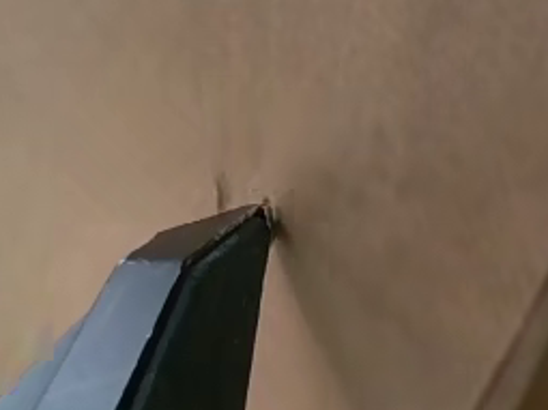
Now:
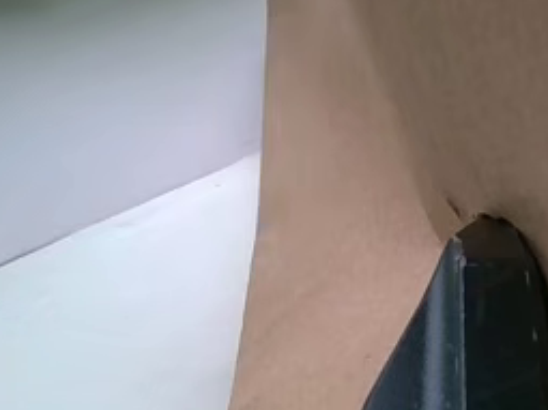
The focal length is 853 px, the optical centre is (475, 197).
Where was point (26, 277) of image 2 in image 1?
out of view
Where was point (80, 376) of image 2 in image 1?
out of view
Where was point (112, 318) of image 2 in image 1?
out of view
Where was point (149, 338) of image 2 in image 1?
out of view
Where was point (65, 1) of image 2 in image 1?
out of view
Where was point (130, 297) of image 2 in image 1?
out of view
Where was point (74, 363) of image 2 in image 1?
out of view
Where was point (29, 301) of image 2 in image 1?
out of view
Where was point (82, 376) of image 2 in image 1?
out of view
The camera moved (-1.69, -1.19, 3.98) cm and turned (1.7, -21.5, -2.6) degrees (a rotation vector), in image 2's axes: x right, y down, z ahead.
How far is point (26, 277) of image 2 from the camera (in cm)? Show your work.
Same point in image 1: out of view, so can't triangulate
Estimated depth ~ 17.8 cm
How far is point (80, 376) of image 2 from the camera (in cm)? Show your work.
Same point in image 1: out of view, so can't triangulate
Estimated depth ~ 15.9 cm
